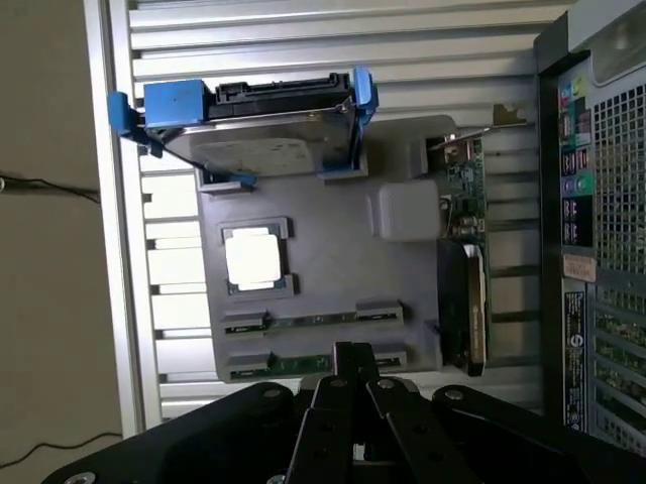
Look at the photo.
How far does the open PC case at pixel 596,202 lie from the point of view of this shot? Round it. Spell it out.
twenty-seven centimetres
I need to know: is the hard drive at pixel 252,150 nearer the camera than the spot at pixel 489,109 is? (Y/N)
Y
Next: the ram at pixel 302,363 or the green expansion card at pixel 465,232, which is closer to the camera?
the green expansion card
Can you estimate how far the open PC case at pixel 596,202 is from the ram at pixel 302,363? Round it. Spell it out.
twenty-five centimetres
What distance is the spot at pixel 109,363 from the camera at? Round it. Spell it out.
one hundred twenty-four centimetres
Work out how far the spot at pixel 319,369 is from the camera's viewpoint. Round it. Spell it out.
thirty-two centimetres
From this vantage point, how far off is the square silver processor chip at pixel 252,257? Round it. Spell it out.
thirty-two centimetres
